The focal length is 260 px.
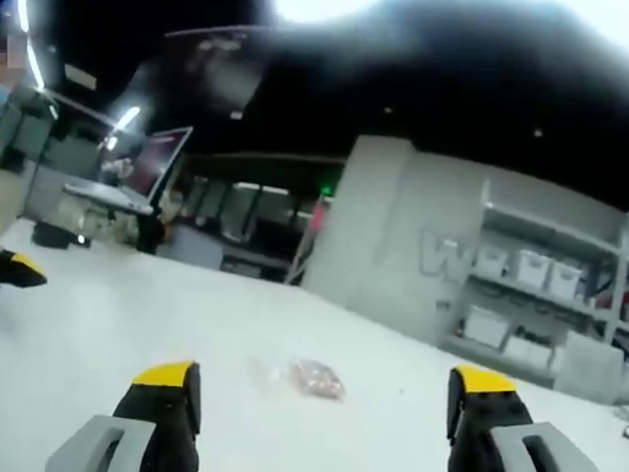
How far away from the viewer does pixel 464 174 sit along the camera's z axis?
104.26 inches

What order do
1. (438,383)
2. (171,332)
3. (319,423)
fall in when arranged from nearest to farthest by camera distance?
(319,423) < (171,332) < (438,383)

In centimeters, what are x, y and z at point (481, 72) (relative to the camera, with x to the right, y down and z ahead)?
(136.6, -138.5, 151.6)

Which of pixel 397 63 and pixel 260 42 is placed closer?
pixel 260 42

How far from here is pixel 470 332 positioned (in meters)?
1.865

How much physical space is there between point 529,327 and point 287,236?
3.324 meters

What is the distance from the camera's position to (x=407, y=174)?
2.989 metres

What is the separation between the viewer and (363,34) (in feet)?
5.634

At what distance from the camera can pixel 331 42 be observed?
6.326 ft

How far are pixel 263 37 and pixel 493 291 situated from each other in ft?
8.921

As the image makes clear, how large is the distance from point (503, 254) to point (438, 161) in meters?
1.506

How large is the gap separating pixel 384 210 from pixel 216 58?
2467mm

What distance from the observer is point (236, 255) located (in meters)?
2.340

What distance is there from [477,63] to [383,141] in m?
1.704

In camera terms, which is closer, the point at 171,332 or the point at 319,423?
the point at 319,423

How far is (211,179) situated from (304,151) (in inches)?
84.31

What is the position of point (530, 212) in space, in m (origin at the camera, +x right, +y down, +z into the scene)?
(2.352, -0.296, 2.123)

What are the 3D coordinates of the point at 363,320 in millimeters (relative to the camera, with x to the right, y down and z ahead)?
(198, 340, 998)

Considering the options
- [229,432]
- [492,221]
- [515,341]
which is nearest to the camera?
[229,432]

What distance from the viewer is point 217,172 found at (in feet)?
16.182

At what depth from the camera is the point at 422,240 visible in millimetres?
2697

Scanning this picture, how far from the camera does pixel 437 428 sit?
27.1 centimetres

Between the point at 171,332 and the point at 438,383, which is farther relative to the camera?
the point at 438,383
